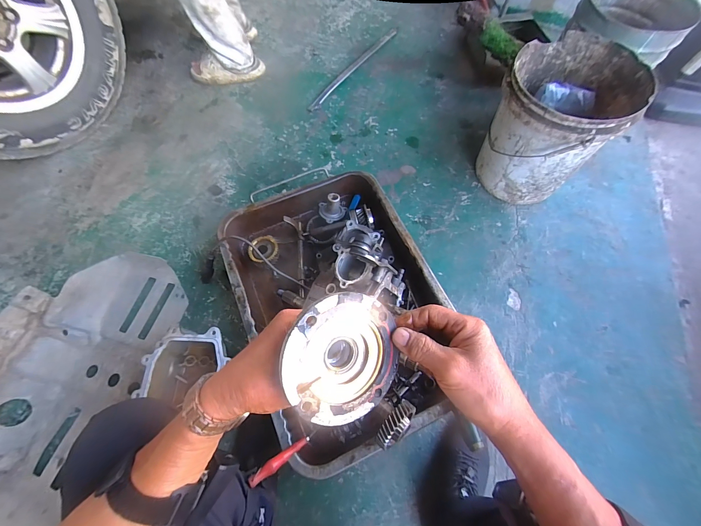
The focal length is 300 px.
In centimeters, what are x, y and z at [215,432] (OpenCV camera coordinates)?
(-11.7, 14.6, 25.6)

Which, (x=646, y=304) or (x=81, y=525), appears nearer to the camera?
(x=81, y=525)

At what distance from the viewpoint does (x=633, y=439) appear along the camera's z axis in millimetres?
659

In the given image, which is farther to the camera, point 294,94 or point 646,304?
point 294,94

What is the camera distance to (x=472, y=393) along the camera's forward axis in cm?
23.3

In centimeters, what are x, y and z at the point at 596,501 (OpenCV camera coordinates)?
(17.5, 17.0, 21.1)

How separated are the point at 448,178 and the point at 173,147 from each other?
907 millimetres

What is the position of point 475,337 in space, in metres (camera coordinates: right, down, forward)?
(0.107, 0.063, 0.253)

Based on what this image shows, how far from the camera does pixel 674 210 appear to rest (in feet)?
3.168

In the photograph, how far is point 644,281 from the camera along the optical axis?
0.752m

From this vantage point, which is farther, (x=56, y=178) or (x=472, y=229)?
(x=56, y=178)

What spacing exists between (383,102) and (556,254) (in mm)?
740

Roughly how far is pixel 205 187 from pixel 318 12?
930 mm

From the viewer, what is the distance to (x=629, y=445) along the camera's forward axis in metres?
0.656

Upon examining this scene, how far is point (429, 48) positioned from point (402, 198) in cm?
69.5

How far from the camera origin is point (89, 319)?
750 mm

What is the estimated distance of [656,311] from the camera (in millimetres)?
727

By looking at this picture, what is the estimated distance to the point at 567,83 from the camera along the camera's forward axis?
0.752 meters

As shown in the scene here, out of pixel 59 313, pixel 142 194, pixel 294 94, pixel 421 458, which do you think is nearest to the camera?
pixel 421 458

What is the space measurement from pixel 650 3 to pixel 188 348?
1432 mm

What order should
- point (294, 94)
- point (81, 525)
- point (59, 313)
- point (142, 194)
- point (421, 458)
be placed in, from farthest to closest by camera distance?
point (294, 94) → point (142, 194) → point (59, 313) → point (421, 458) → point (81, 525)

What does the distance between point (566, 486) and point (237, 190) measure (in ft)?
3.120

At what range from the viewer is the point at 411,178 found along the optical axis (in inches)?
37.10
